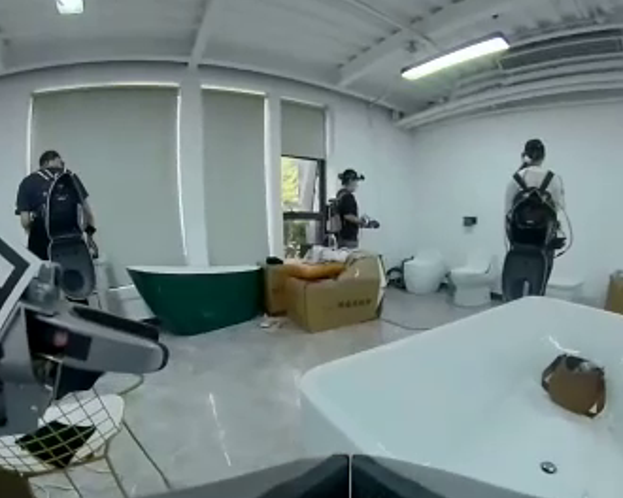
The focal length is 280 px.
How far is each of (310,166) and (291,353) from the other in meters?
2.67

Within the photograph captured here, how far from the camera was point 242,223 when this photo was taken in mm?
3459

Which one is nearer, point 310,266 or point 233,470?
point 233,470

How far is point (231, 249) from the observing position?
11.221 ft

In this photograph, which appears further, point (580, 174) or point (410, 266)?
point (410, 266)

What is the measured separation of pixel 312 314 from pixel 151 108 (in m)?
2.76

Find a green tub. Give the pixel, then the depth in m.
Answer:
[195,295], 2.415 m

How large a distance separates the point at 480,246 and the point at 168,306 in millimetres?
3666

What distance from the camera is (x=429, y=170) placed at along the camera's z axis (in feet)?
13.64

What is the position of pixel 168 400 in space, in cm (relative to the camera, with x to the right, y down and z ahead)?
(-84.4, 81.5, 141.3)

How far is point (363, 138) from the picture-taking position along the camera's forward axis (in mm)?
4022

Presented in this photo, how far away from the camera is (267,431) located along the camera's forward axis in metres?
1.13

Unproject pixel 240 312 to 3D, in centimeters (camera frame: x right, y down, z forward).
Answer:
(-70.6, 60.1, 275.8)

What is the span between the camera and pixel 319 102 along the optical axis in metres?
3.71

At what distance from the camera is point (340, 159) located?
388.7 cm

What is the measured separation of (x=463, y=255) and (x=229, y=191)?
3.14 m

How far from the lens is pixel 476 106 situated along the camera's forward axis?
3.14m

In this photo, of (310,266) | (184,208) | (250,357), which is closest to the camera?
(250,357)
